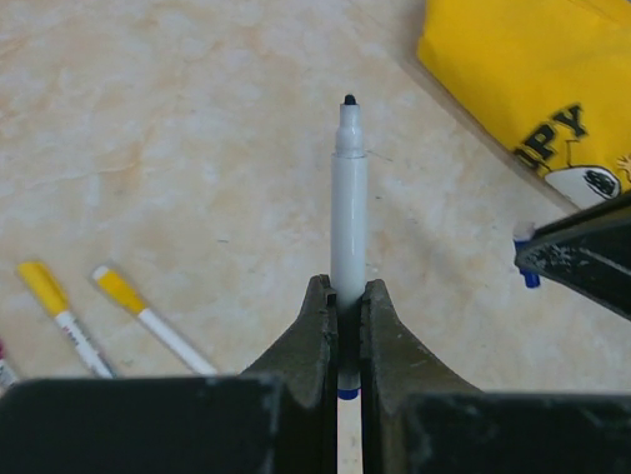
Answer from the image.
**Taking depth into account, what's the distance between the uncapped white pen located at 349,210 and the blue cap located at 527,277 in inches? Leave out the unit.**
7.9

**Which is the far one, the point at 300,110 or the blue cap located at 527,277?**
point at 300,110

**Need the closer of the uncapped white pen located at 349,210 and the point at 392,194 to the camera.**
uncapped white pen located at 349,210

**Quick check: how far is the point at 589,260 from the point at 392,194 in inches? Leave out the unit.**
7.5

